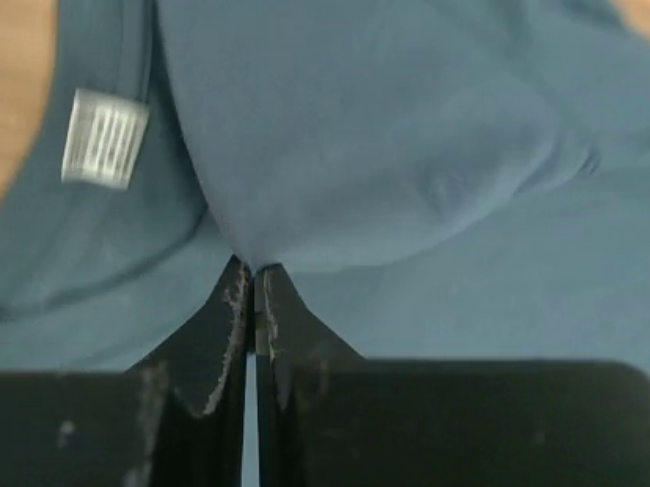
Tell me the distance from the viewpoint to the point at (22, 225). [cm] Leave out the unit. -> 19.7
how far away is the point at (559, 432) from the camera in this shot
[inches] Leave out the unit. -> 1.4
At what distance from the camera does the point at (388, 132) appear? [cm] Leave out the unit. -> 25.6
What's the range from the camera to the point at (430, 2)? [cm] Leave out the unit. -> 25.8
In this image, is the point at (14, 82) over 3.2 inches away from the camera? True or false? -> True
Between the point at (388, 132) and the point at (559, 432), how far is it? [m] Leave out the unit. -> 0.229
